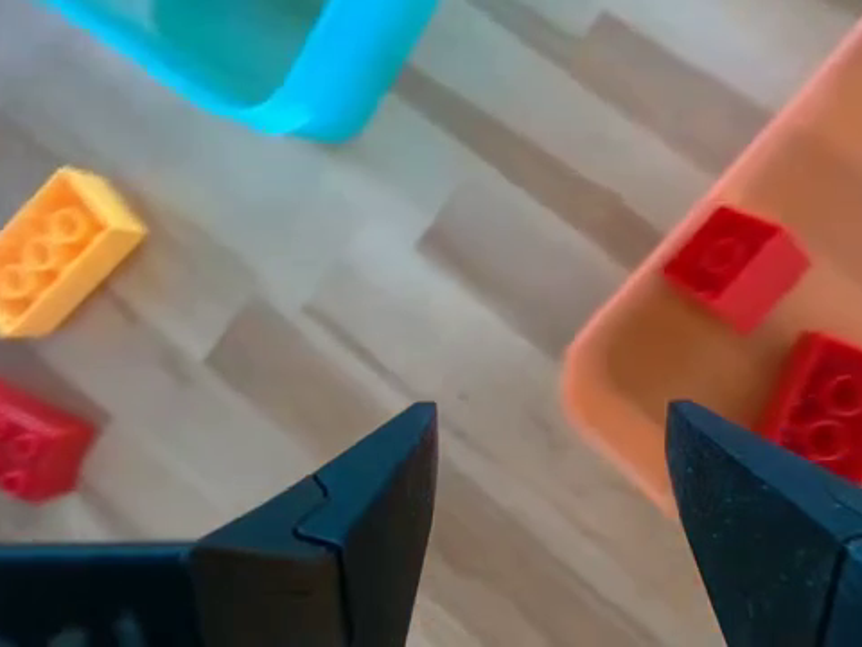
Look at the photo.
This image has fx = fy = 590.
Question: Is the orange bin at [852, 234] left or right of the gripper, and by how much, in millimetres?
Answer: 113 millimetres right.

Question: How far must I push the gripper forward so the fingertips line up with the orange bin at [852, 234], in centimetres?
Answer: About 10.8 centimetres along the axis.

